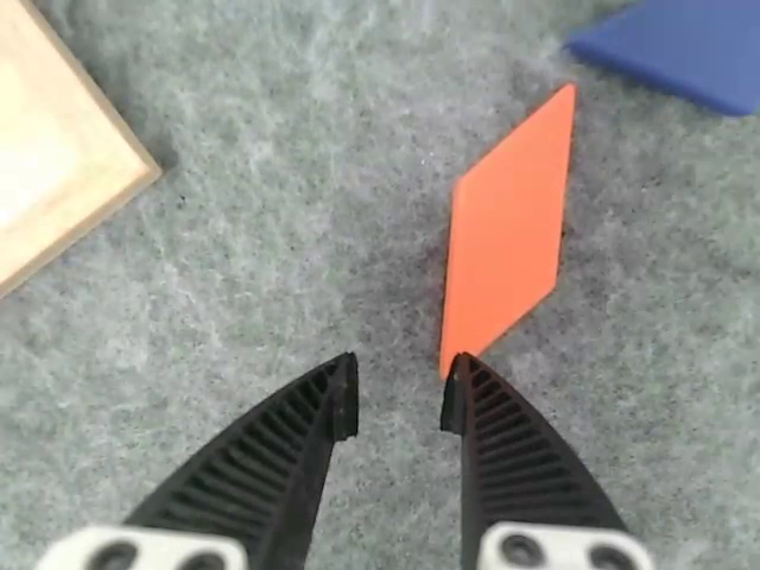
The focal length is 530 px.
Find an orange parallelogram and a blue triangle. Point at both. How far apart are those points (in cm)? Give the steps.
Orange parallelogram: pixel (507, 207), depth ≈ 12.6 cm
Blue triangle: pixel (690, 48), depth ≈ 12.4 cm
Gap across the image ≈ 5.6 cm
Depth gap = 12.6 − 12.4 = 0.2 cm
Total distance = √(gap across the image² + depth gap²) = √(5.6² + 0.2²) = 5.6 cm
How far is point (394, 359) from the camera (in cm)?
13.7
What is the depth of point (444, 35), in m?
0.127
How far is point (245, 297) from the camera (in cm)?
13.4
